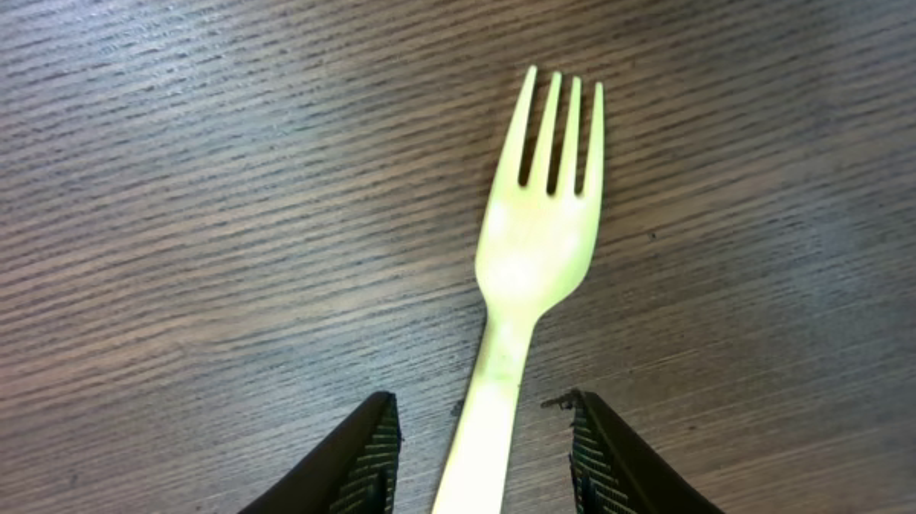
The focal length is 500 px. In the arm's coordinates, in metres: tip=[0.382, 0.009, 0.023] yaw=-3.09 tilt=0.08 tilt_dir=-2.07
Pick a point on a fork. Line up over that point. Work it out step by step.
Fork: pixel (535, 253)
Where the gripper would land: (481, 323)
Offset right in the image ≈ 0.012 m
Offset up in the image ≈ 0.021 m
Image right, in the arm's axes = (cos(yaw), sin(yaw)) = (cos(-3.09), sin(-3.09)) = (-0.999, -0.052)
Image up, in the arm's axes = (-sin(yaw), cos(yaw)) = (0.052, -0.999)
Move = offset right × image right + offset up × image up = 0.012 × (-0.999, -0.052) + 0.021 × (0.052, -0.999) = (-0.011, -0.022) m
Target = tip + move = (0.382, 0.009) + (-0.011, -0.022) = (0.371, -0.013) m
Length of the move = √((-0.011)² + (-0.022)²) = 0.025 m
Lined up already (within 0.02 m)? 0.025 ≥ 0.02, so no
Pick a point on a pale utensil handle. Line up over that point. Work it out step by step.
Pale utensil handle: pixel (474, 481)
Where the gripper would land: (481, 323)
Offset right in the image ≈ -0.003 m
Offset up in the image ≈ -0.050 m
Image right, in the arm's axes = (cos(yaw), sin(yaw)) = (cos(-3.09), sin(-3.09)) = (-0.999, -0.052)
Image up, in the arm's axes = (-sin(yaw), cos(yaw)) = (0.052, -0.999)
Move = offset right × image right + offset up × image up = -0.003 × (-0.999, -0.052) + (-0.050) × (0.052, -0.999) = (0.000, 0.050) m
Target = tip + move = (0.382, 0.009) + (0.000, 0.050) = (0.382, 0.059) m
Length of the move = √(0.000² + 0.050²) = 0.050 m
Lined up already (within 0.02 m)? 0.050 ≥ 0.02, so no
